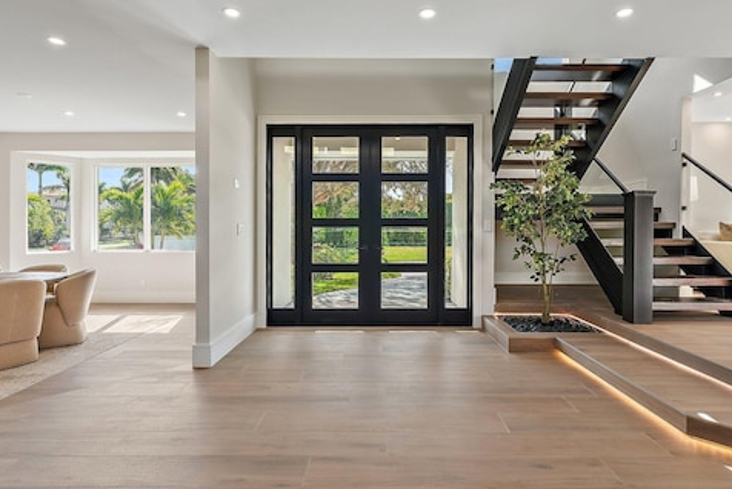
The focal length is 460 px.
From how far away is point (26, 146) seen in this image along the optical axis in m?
6.93

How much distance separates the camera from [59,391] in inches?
135

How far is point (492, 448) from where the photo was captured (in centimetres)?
253

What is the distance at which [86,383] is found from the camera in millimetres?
3595

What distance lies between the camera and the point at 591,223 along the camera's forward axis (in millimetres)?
5367

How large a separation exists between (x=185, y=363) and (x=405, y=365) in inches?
77.2

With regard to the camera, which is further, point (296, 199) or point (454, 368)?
point (296, 199)

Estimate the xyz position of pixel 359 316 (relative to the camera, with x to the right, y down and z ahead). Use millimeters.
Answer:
(-84, 845, 5476)

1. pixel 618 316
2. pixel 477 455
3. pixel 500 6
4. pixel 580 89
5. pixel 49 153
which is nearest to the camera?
pixel 477 455

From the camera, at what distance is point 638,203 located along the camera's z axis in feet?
14.3

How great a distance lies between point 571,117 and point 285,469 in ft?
15.6

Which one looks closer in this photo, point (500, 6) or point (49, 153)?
point (500, 6)

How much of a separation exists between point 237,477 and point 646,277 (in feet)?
13.3

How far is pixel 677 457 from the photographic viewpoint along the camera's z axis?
2.42 metres

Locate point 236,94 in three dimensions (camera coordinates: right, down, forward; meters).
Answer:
(-1.32, -1.52, 4.55)

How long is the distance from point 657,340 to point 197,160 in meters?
4.19

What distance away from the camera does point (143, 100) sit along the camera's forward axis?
5317 millimetres

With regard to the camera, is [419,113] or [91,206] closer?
[419,113]

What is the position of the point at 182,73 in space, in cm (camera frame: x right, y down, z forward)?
(-182, -170, 445)

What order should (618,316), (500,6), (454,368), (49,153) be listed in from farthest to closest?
(49,153) > (618,316) > (454,368) > (500,6)

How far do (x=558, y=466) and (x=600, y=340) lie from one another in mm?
2254

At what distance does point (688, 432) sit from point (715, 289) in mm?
3017

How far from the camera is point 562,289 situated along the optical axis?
6.42 m
